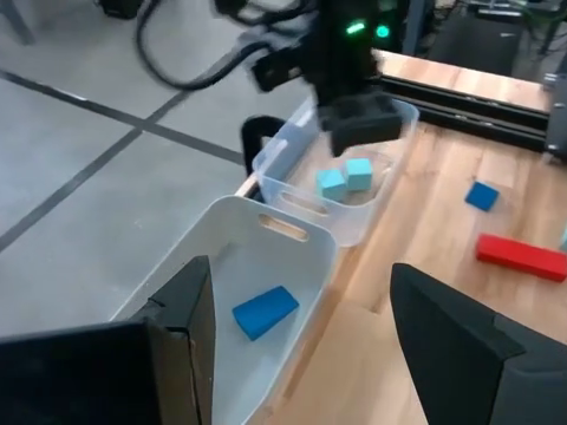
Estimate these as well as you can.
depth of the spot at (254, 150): 57.3 centimeters.
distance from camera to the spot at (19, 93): 232.0 centimeters.
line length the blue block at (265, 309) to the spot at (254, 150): 27.4 centimeters.
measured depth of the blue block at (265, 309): 37.5 centimeters.
